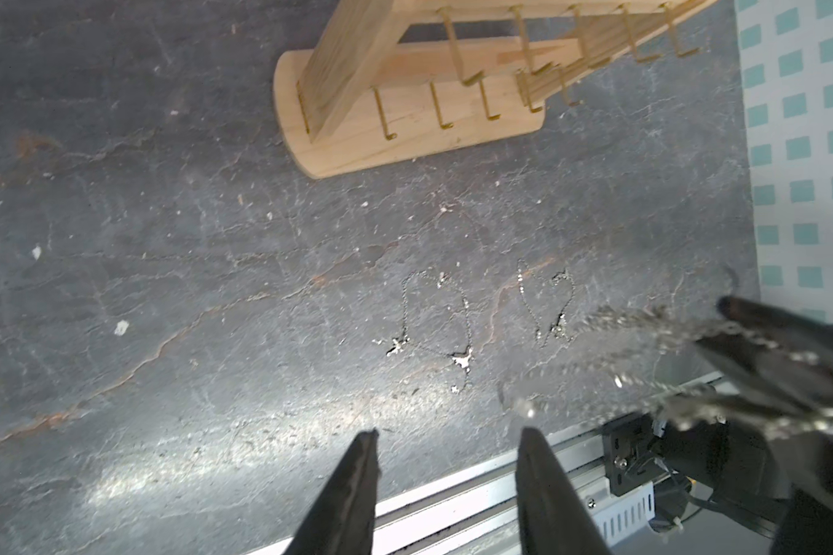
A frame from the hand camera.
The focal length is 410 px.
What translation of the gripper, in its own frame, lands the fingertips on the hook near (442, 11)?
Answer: left: 0.1cm; up: 8.5cm; forward: 12.8cm
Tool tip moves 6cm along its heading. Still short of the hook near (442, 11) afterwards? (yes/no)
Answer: yes
